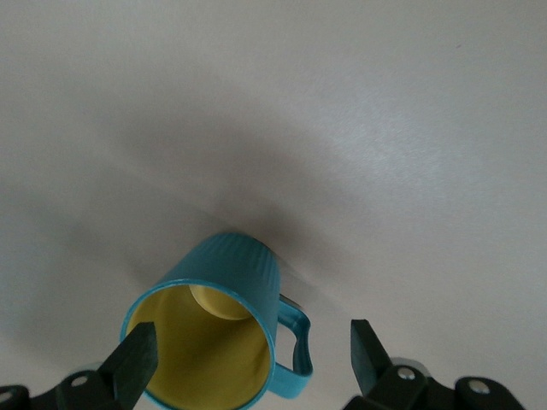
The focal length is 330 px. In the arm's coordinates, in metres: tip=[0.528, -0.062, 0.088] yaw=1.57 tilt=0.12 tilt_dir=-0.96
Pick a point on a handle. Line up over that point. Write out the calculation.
Handle: at (289, 382)
Going straight down, the gripper lands at: (253, 326)
Gap right in the image ≈ 0.016 m
Gap up in the image ≈ -0.053 m
Image right, in the arm's axes = (cos(yaw), sin(yaw)) = (cos(1.57), sin(1.57)) = (0.001, 1.000)
Image up, in the arm's axes = (-sin(yaw), cos(yaw)) = (-1.000, 0.001)
Move = gap right × image right + gap up × image up = 0.016 × (0.001, 1.000) + (-0.053) × (-1.000, 0.001) = (0.053, 0.016) m
Goal = tip + move = (0.528, -0.062) + (0.053, 0.016) = (0.581, -0.046) m
Distance to move = √(0.053² + 0.016²) = 0.055 m
Lined up before moving (within 0.02 m)? 0.055 ≥ 0.02, so no
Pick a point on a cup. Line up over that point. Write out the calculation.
Cup: at (215, 307)
Going straight down, the gripper lands at: (253, 326)
Gap right in the image ≈ -0.043 m
Gap up in the image ≈ -0.034 m, ignoring height (the point only appears above the landing spot because of the viewpoint)
Image right, in the arm's axes = (cos(yaw), sin(yaw)) = (cos(1.57), sin(1.57)) = (0.001, 1.000)
Image up, in the arm's axes = (-sin(yaw), cos(yaw)) = (-1.000, 0.001)
Move = gap right × image right + gap up × image up = -0.043 × (0.001, 1.000) + (-0.034) × (-1.000, 0.001) = (0.034, -0.043) m
Goal = tip + move = (0.528, -0.062) + (0.034, -0.043) = (0.562, -0.105) m
Distance to move = √(0.034² + (-0.043)²) = 0.055 m
Lined up before moving (within 0.02 m)? 0.055 ≥ 0.02, so no
